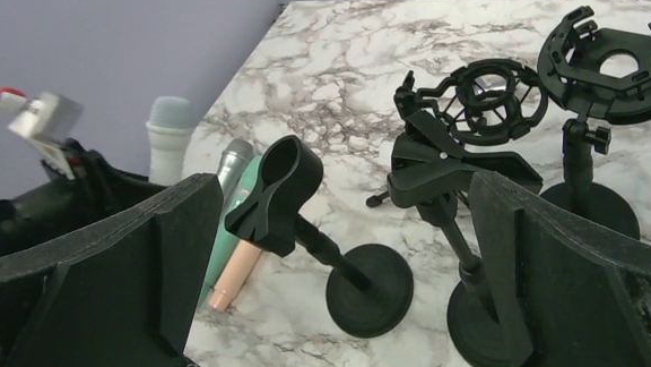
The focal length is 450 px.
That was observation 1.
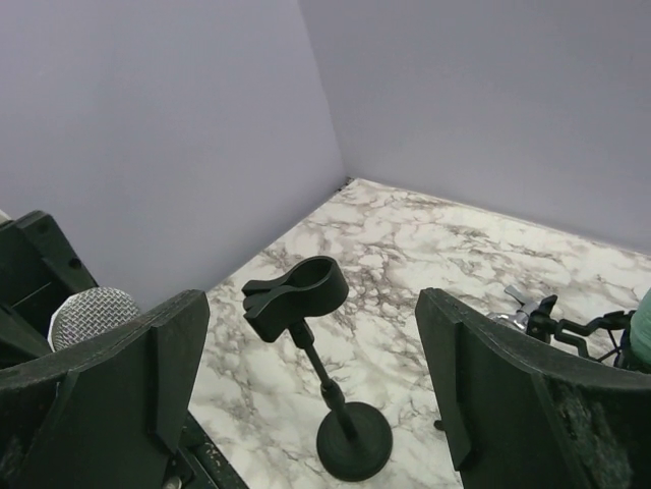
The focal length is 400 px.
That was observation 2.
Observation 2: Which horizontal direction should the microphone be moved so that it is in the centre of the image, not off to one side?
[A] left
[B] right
B
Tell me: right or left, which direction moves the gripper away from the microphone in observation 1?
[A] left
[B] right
B
